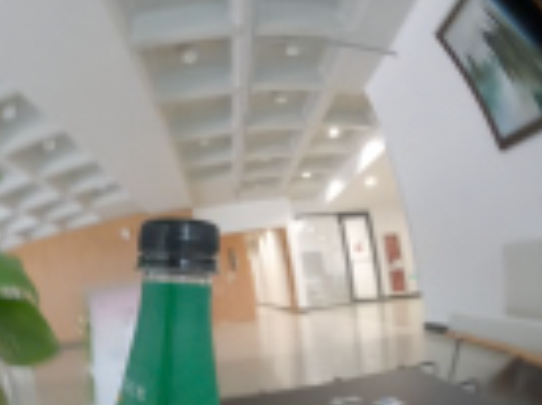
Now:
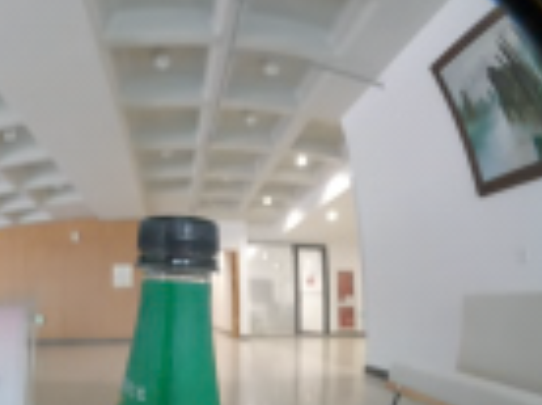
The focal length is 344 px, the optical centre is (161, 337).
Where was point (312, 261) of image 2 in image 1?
[357, 229]
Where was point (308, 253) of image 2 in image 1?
[352, 221]
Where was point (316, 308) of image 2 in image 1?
[367, 274]
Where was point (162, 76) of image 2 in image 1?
[192, 70]
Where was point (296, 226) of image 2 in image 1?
[338, 195]
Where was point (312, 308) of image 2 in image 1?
[363, 275]
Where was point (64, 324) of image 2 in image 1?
hidden
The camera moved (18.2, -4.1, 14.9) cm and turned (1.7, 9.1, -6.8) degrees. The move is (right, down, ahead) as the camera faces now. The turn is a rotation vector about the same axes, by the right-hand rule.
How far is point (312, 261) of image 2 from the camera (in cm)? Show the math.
Same point in image 1: (357, 229)
Lens distortion: too large to triangulate
Estimated depth ≈ 631.1 cm
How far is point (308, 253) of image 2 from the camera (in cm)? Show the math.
Same point in image 1: (352, 221)
Lens distortion: too large to triangulate
Estimated depth ≈ 632.0 cm
